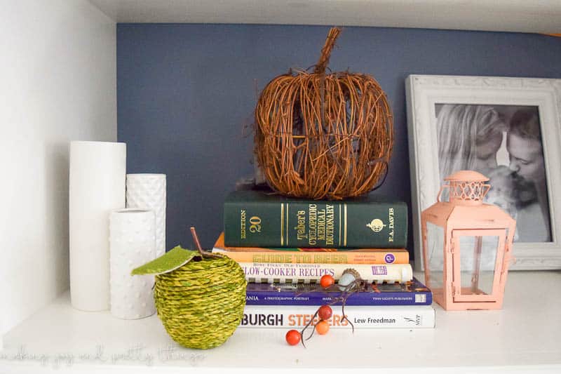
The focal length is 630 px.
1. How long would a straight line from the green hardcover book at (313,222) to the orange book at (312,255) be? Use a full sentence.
The vector from the green hardcover book at (313,222) to the orange book at (312,255) has a length of 3.6 cm.
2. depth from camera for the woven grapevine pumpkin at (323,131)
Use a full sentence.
Along the camera's viewing axis, the woven grapevine pumpkin at (323,131) is 70.3 cm out.
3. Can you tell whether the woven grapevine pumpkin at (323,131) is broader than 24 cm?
no
